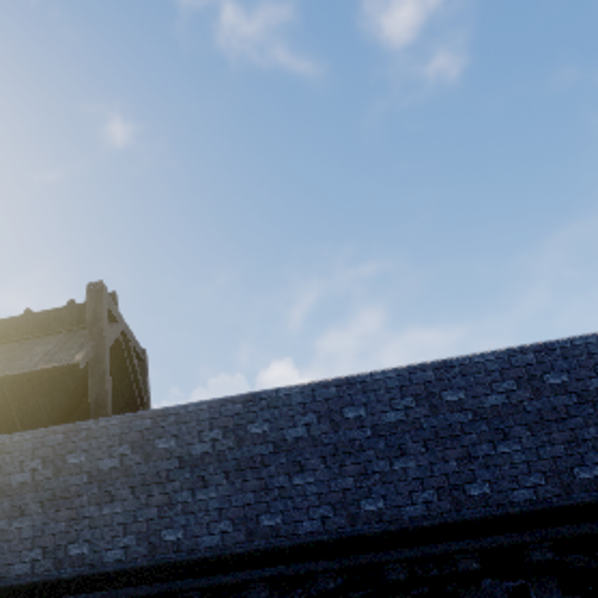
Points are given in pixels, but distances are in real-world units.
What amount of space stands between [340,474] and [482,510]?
6.74 feet

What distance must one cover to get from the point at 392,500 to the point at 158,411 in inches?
156

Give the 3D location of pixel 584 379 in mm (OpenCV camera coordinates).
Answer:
(4165, 1288, 10572)

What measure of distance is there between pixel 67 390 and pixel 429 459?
8460 millimetres

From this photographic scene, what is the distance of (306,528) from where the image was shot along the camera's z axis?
968 centimetres

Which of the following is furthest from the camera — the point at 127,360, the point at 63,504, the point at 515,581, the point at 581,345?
the point at 127,360

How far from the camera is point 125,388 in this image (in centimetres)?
1482

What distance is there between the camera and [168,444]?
10565 millimetres

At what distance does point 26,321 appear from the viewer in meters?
14.6

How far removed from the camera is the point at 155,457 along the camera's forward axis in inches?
412

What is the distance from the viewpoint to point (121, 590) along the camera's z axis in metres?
9.45

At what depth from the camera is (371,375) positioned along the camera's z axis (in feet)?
35.8

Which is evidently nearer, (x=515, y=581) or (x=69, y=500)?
(x=515, y=581)

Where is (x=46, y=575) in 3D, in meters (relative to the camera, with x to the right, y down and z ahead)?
(-3.83, 4.18, 9.53)

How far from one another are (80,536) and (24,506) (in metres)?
1.12

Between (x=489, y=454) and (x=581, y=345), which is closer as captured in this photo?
(x=489, y=454)

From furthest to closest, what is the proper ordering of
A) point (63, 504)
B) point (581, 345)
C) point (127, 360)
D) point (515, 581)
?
point (127, 360) > point (581, 345) > point (63, 504) > point (515, 581)

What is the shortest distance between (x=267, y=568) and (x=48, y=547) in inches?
135

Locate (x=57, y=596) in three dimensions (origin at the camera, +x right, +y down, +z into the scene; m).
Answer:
(-3.67, 4.51, 9.52)

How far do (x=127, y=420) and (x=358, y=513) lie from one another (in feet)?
13.1

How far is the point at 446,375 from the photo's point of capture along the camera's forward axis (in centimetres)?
1080

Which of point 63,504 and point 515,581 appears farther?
point 63,504

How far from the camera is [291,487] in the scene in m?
10.0
